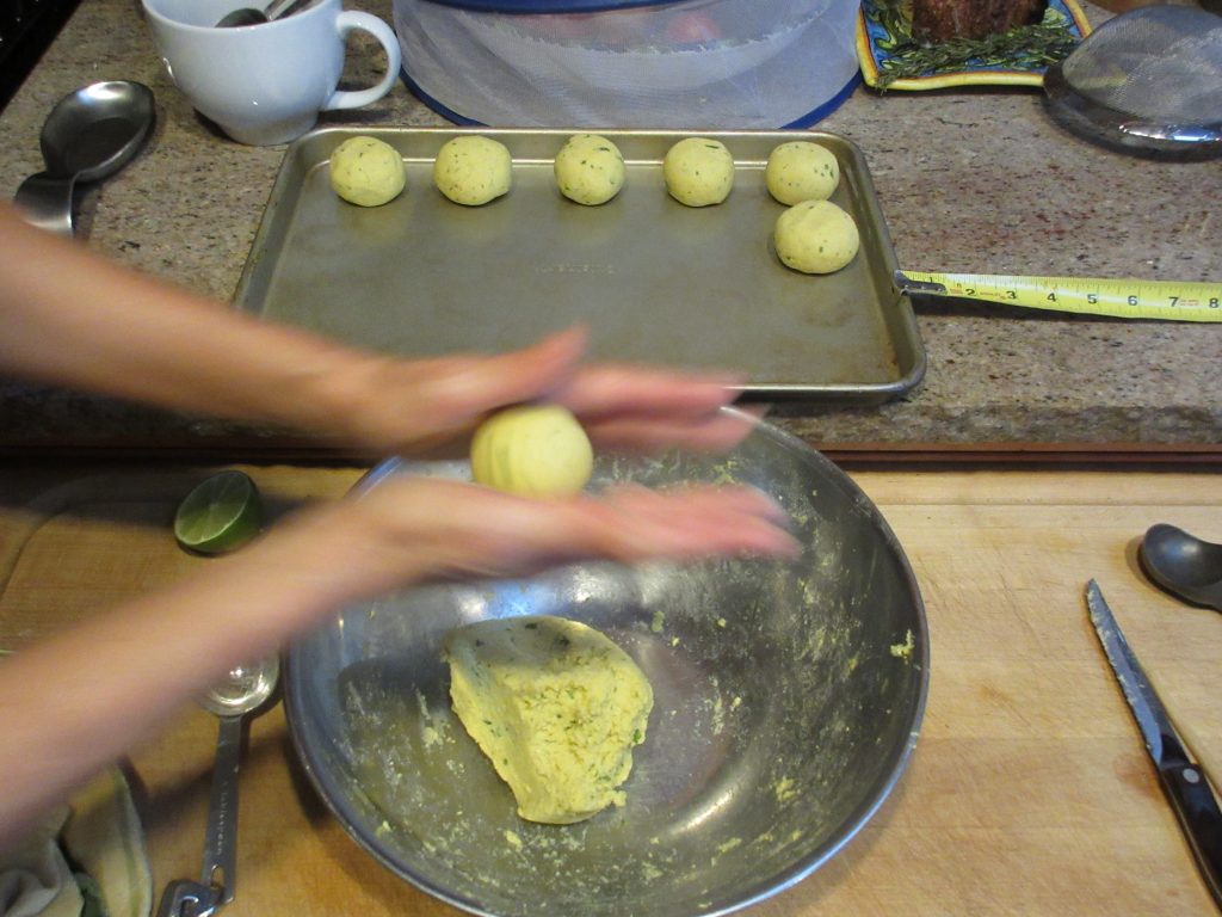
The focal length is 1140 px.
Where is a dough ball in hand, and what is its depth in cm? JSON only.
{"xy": [531, 451], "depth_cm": 48.1}
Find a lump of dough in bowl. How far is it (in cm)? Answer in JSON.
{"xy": [550, 711], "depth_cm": 53.6}
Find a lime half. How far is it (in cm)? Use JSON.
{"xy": [218, 514], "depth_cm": 61.0}
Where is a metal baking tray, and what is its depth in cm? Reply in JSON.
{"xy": [588, 265], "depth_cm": 73.3}
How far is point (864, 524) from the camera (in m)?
0.551
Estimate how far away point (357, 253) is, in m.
0.732
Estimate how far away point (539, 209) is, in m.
0.772
